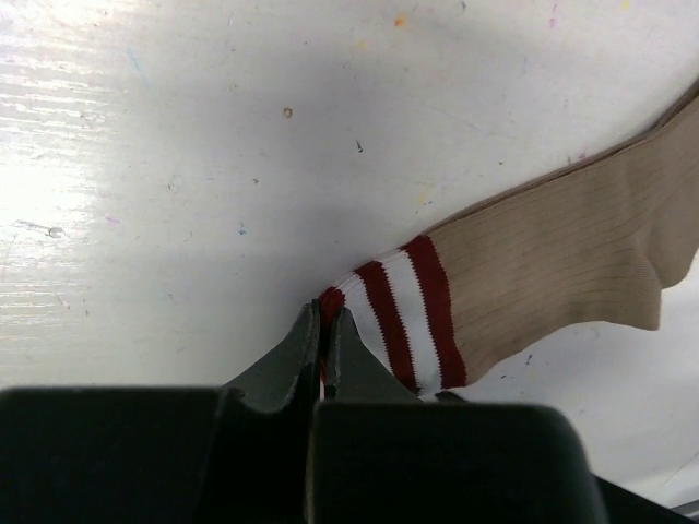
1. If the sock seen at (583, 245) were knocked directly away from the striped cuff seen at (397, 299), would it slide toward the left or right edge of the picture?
Right.
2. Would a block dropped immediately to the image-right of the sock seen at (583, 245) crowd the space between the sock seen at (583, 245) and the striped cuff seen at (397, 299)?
No.
